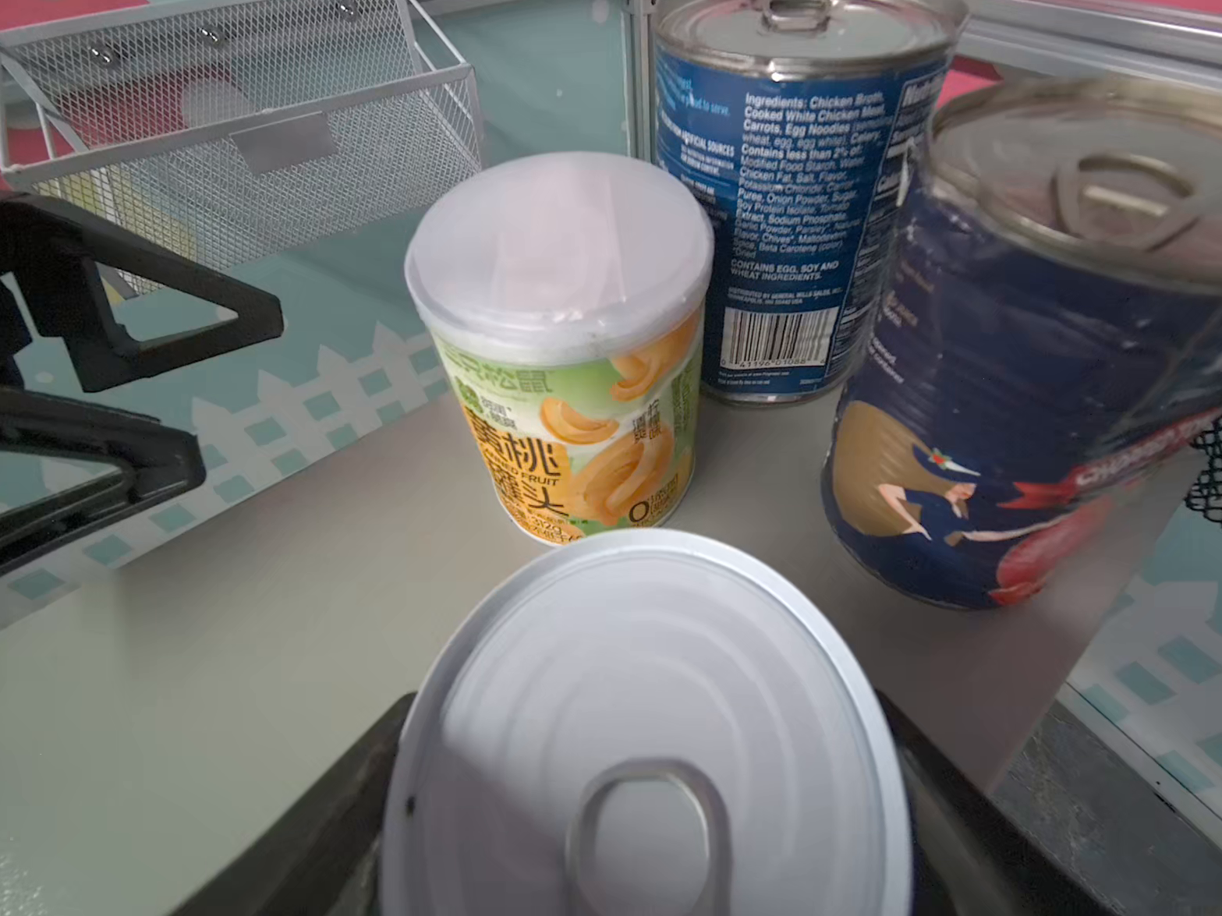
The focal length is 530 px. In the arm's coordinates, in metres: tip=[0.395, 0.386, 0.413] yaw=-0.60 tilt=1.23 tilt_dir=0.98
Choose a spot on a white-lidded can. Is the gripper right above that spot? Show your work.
White-lidded can: pixel (559, 257)
Going straight down, the gripper lands at: (637, 729)
Offset right in the picture ≈ -0.017 m
Offset up in the picture ≈ 0.080 m
Picture right, in the arm's axes = (cos(yaw), sin(yaw)) = (cos(-0.60), sin(-0.60)) = (0.825, -0.565)
Picture up, in the arm's axes = (-sin(yaw), cos(yaw)) = (0.565, 0.825)
Move = offset right · picture right + offset up · picture up = -0.017 · (0.825, -0.565) + 0.080 · (0.565, 0.825) = (0.031, 0.076) m
Target = tip + move = (0.395, 0.386) + (0.031, 0.076) = (0.426, 0.462) m
Length of the move = √(0.031² + 0.076²) = 0.082 m
Lined up (within 0.02 m)? 0.082 ≥ 0.02, so no
